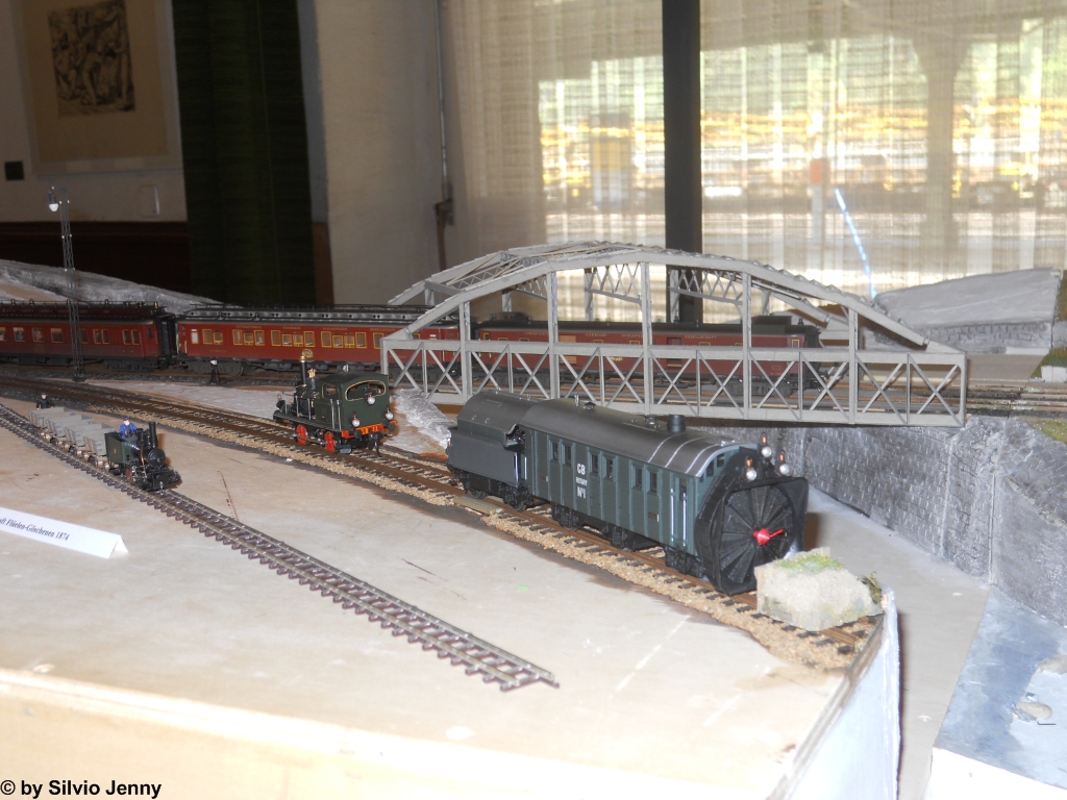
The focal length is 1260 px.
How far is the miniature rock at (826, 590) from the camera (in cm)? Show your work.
Edge pixels: (757, 609), (865, 581)
True size ≈ 3.5 cm
Apparent size = √((865 - 757)² + (609 - 581)²) = 112 px
Depth = focal length · true size / apparent size = 1260 · 3.5 / 112 = 39.4 cm
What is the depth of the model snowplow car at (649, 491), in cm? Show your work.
Edge pixels: (458, 412), (802, 546)
True size ≈ 14.1 cm
Apparent size = √((802 - 458)² + (546 - 412)²) = 369 px
Depth = focal length · true size / apparent size = 1260 · 14.1 / 369 = 48.1 cm
